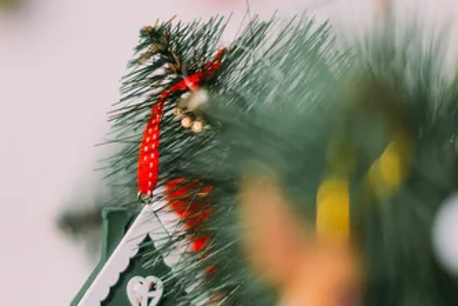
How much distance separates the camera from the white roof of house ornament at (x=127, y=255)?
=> 19.3 in
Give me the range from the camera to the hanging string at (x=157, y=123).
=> 18.6 in
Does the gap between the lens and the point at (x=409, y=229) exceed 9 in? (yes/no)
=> yes
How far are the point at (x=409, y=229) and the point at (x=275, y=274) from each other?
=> 1.9 in
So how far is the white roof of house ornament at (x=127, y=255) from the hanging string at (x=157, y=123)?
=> 2.0 in
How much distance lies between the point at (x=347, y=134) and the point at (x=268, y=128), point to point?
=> 1.1 in
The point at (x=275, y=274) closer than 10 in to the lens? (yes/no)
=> no
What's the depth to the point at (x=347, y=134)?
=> 16.9 in
